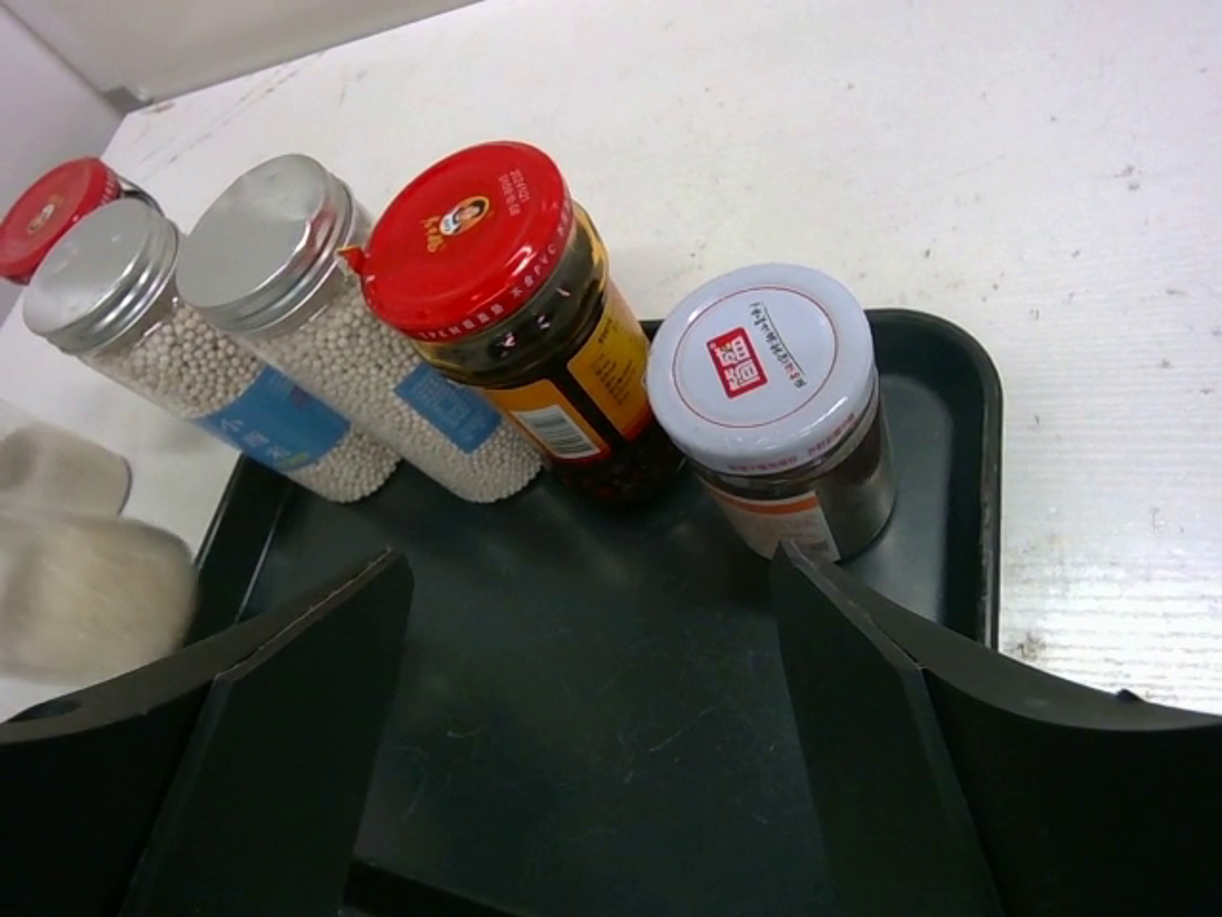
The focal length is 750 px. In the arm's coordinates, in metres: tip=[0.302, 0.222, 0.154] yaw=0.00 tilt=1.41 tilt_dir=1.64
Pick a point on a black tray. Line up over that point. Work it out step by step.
Black tray: pixel (592, 755)
Spot straight below the gripper: (754, 700)
Gap right in the image ≈ -0.060 m
Gap up in the image ≈ -0.014 m
Image right, in the arm's axes = (cos(yaw), sin(yaw)) = (cos(0.00), sin(0.00)) = (1.000, 0.000)
Image up, in the arm's axes = (-sin(yaw), cos(yaw)) = (0.000, 1.000)
Move = gap right · image right + gap up · image up = -0.060 · (1.000, 0.000) + (-0.014) · (0.000, 1.000) = (-0.060, -0.014) m
Goal = tip + move = (0.302, 0.222) + (-0.060, -0.014) = (0.242, 0.208) m
Length of the move = √((-0.060)² + (-0.014)²) = 0.062 m
Lined up before moving (within 0.02 m)? 0.062 ≥ 0.02, so no
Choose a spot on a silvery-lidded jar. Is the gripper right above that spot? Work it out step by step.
Silvery-lidded jar: pixel (104, 304)
Spot straight below the gripper: (754, 700)
Gap right in the image ≈ -0.163 m
Gap up in the image ≈ 0.109 m
Image right, in the arm's axes = (cos(yaw), sin(yaw)) = (cos(0.00), sin(0.00)) = (1.000, 0.000)
Image up, in the arm's axes = (-sin(yaw), cos(yaw)) = (0.000, 1.000)
Move = gap right · image right + gap up · image up = -0.163 · (1.000, 0.000) + 0.109 · (0.000, 1.000) = (-0.163, 0.109) m
Goal = tip + move = (0.302, 0.222) + (-0.163, 0.109) = (0.139, 0.331) m
Length of the move = √((-0.163)² + 0.109²) = 0.196 m
Lined up (within 0.02 m)? 0.196 ≥ 0.02, so no
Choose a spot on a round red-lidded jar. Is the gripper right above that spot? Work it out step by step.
Round red-lidded jar: pixel (79, 186)
Spot straight below the gripper: (754, 700)
Gap right in the image ≈ -0.238 m
Gap up in the image ≈ 0.211 m
Image right, in the arm's axes = (cos(yaw), sin(yaw)) = (cos(0.00), sin(0.00)) = (1.000, 0.000)
Image up, in the arm's axes = (-sin(yaw), cos(yaw)) = (0.000, 1.000)
Move = gap right · image right + gap up · image up = -0.238 · (1.000, 0.000) + 0.211 · (0.000, 1.000) = (-0.238, 0.211) m
Goal = tip + move = (0.302, 0.222) + (-0.238, 0.211) = (0.064, 0.433) m
Length of the move = √((-0.238)² + 0.211²) = 0.318 m
Lined up (within 0.02 m)? 0.318 ≥ 0.02, so no
